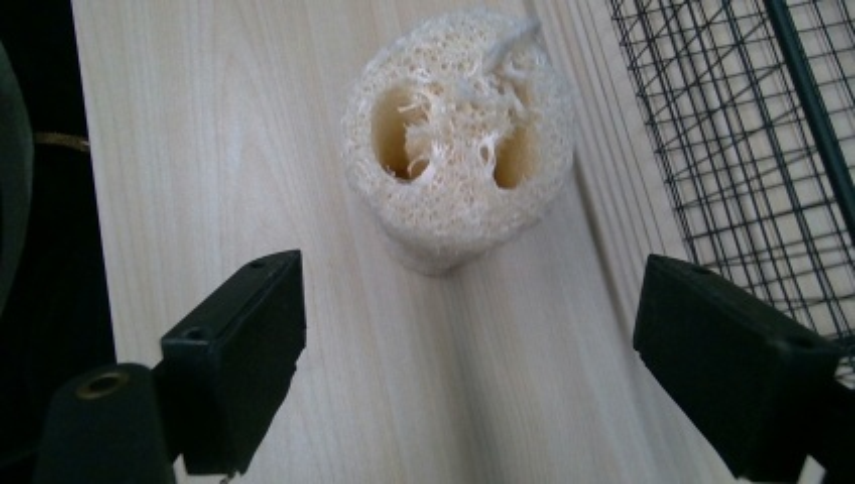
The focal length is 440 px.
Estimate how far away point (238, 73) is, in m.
0.199
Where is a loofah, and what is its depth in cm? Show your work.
Pixel: (458, 138)
Endpoints: (358, 189), (565, 77)
Size in the image = sqrt((565 - 358)^2 + (189 - 77)^2) = 235 px
Actual size: about 6.2 cm
Depth = focal length * actual size / size in the image = 440 * 6.2 / 235 = 11.6 cm
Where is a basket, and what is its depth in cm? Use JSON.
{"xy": [745, 130], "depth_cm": 19.3}
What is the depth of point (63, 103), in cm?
31.1
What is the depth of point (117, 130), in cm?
19.5
